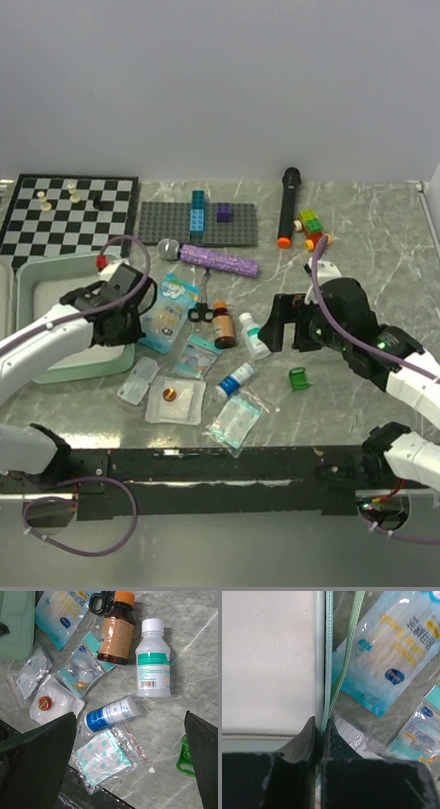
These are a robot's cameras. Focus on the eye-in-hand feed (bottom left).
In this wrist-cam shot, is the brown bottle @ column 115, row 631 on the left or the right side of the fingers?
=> left
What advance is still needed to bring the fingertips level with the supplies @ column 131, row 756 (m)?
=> 0.031m
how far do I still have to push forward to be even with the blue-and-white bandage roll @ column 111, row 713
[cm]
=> 7.0cm
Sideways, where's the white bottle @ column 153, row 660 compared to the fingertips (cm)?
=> right 2.4cm
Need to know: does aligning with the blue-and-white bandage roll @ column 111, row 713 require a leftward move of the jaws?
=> yes
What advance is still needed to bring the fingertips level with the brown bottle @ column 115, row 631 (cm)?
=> 14.2cm
